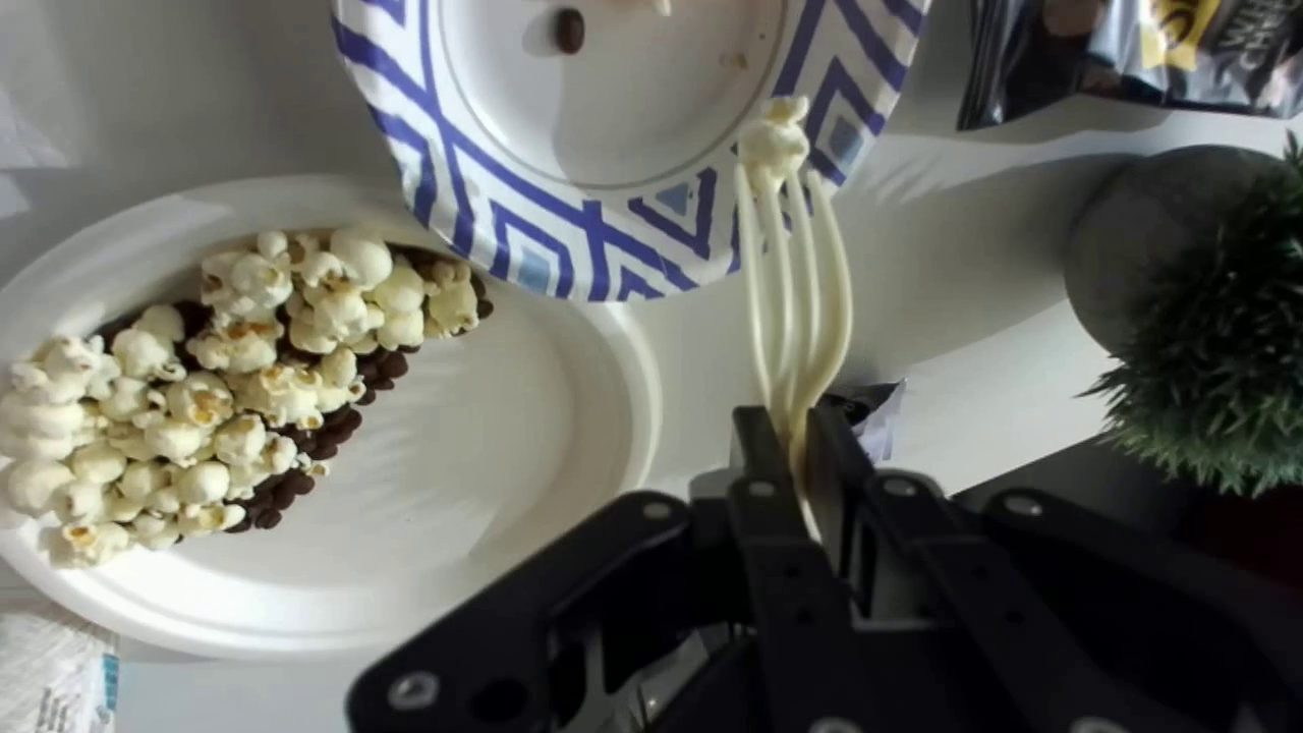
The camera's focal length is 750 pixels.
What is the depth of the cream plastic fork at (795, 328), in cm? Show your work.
True size ≈ 2.3 cm
Endpoints: (751, 334), (850, 322)
Size in the image = √((850 − 751)² + (334 − 322)²) = 100 px
Distance from the camera = focal length × true size / size in the image = 750 × 2.3 / 100 = 17.2 cm
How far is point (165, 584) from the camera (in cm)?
27.3
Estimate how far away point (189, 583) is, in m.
0.280
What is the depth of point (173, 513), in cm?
25.3
